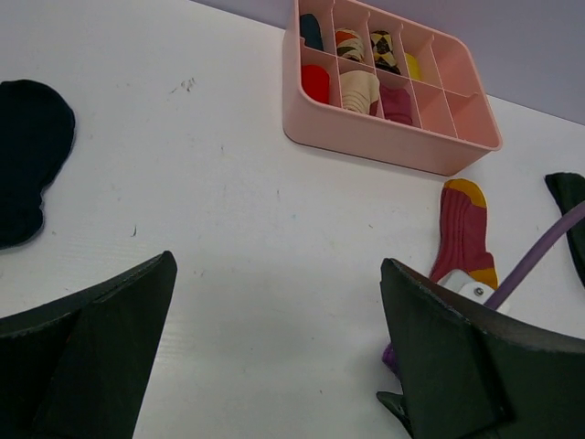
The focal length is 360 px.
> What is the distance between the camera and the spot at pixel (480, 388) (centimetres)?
roughly 7.1 cm
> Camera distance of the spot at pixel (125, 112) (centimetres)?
roughly 41.1 cm
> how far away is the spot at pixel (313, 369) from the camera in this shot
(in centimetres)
roughly 35.5 cm
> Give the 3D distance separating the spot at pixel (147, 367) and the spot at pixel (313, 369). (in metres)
roughly 0.262 m
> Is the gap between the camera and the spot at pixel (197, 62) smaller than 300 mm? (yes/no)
no
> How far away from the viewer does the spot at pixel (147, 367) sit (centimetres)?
roughly 12.2 cm
